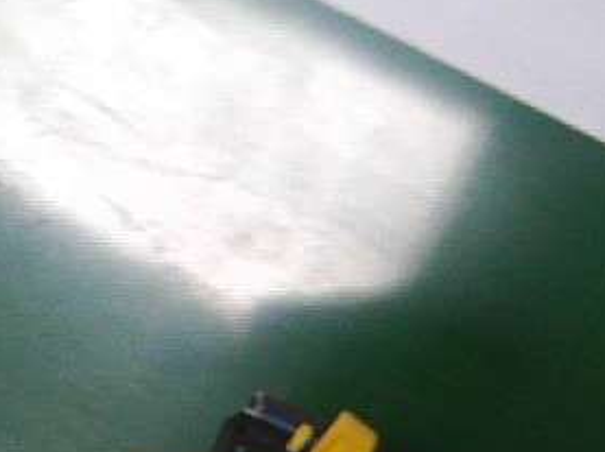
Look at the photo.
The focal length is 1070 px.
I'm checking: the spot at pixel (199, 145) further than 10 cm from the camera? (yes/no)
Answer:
Yes.
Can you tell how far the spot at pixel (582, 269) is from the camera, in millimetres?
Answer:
~231 mm.
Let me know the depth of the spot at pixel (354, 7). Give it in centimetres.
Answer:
~31.4 cm.
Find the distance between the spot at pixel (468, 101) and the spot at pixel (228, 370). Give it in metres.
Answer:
~0.077 m.
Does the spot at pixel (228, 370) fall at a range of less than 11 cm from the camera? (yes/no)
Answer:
No.
